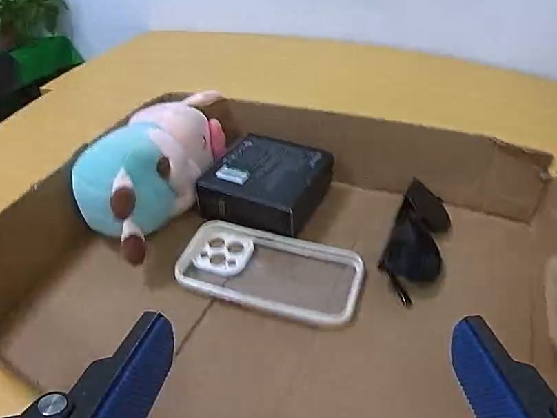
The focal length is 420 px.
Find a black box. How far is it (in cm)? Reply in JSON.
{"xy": [267, 178], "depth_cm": 38.7}
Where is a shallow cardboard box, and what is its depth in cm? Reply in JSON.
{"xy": [515, 165], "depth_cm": 38.4}
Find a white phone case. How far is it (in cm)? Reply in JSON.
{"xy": [271, 272], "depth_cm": 35.7}
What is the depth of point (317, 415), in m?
0.254
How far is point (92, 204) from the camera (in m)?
0.336
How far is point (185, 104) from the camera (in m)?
0.427
